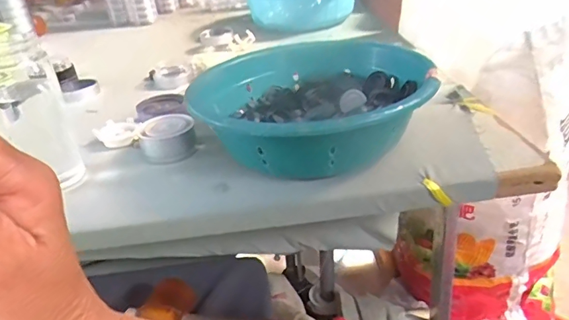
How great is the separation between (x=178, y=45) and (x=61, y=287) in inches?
34.49

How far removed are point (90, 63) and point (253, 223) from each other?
738 mm

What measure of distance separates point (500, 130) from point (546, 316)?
612 millimetres

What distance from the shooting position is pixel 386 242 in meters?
0.649

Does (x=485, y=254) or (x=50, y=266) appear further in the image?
(x=485, y=254)

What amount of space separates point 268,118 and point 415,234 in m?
0.452

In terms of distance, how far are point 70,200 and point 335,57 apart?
362mm

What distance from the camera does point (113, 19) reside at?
4.131 ft

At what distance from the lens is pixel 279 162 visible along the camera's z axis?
0.445 metres

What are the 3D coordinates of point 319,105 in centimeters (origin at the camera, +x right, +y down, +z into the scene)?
(4.0, -6.3, 53.0)

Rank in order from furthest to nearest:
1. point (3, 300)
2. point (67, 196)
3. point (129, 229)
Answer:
point (67, 196) > point (129, 229) > point (3, 300)

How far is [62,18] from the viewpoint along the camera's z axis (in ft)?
4.808

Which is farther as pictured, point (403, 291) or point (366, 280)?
point (366, 280)

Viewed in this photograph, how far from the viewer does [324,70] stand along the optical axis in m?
0.606

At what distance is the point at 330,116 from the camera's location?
0.485 metres

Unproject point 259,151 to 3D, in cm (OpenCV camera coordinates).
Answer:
(-2.5, -0.9, 44.1)

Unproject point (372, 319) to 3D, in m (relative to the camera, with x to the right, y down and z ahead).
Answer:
(0.156, 0.284, 0.811)

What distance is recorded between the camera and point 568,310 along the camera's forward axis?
1.138 meters

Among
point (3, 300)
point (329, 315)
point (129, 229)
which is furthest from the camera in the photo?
point (329, 315)

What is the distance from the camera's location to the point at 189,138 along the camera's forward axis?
0.553m

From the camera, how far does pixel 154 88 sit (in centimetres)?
78.0

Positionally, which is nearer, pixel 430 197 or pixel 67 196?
pixel 430 197

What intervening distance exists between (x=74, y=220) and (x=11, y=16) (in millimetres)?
888
